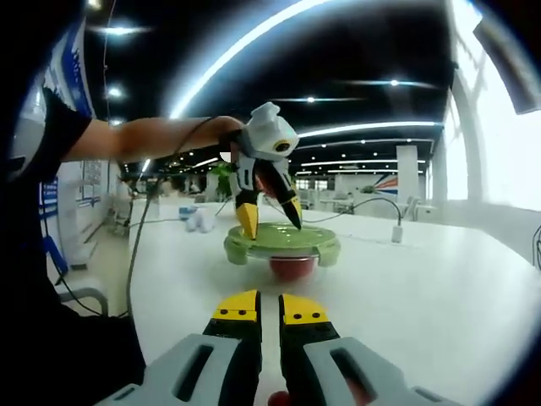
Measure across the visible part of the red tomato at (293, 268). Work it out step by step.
True size ≈ 6.4 cm
Edges: (272, 270), (313, 268)
Size in pixels = √((313 - 272)² + (270 - 268)²) = 41 px
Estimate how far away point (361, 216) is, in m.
1.036
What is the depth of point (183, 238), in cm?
46.7
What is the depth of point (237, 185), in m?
0.247
